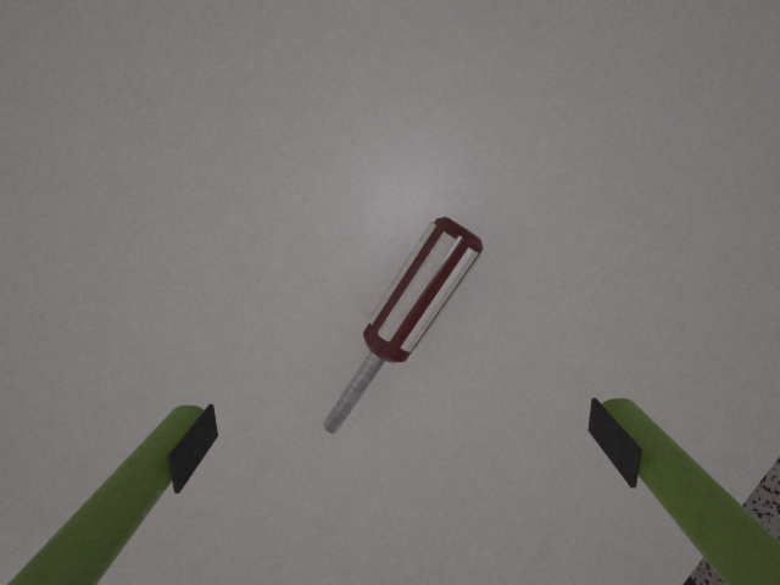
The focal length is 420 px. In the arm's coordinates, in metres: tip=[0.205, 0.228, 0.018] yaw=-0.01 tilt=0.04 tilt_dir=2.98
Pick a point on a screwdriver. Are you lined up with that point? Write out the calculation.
Screwdriver: at (411, 305)
Spot straight below the gripper: (405, 333)
Gap right in the picture ≈ 0.003 m
Gap up in the picture ≈ 0.013 m
Picture right, in the arm's axes = (cos(yaw), sin(yaw)) = (cos(-0.01), sin(-0.01)) = (1.000, -0.010)
Picture up, in the arm's axes = (-sin(yaw), cos(yaw)) = (0.010, 1.000)
Move = gap right × picture right + gap up × picture up = 0.003 × (1.000, -0.010) + 0.013 × (0.010, 1.000) = (0.003, 0.013) m
Goal = tip + move = (0.205, 0.228) + (0.003, 0.013) = (0.208, 0.241) m
Length of the move = √(0.003² + 0.013²) = 0.013 m
Lined up (within 0.02 m)? 0.013 < 0.02, so yes
